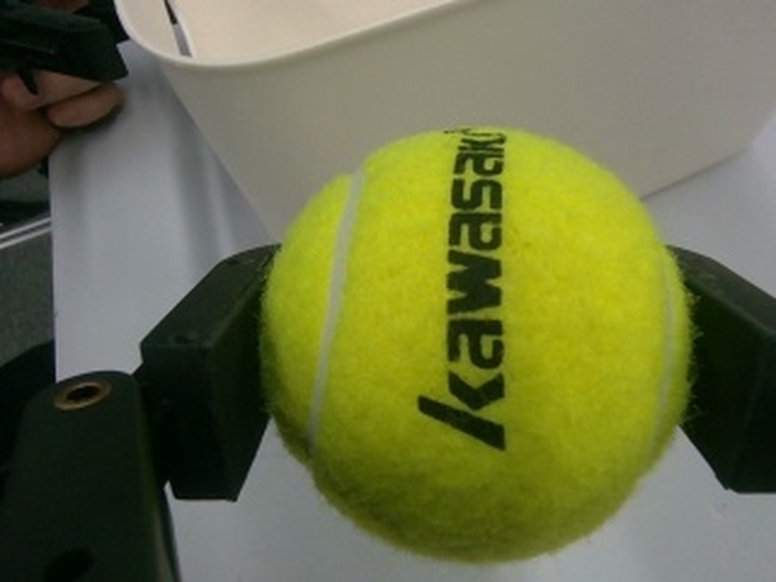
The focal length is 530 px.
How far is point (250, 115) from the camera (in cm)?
13.0
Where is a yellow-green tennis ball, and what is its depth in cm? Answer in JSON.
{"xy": [476, 331], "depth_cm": 6.5}
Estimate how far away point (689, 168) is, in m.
0.25
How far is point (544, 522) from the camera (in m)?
0.07
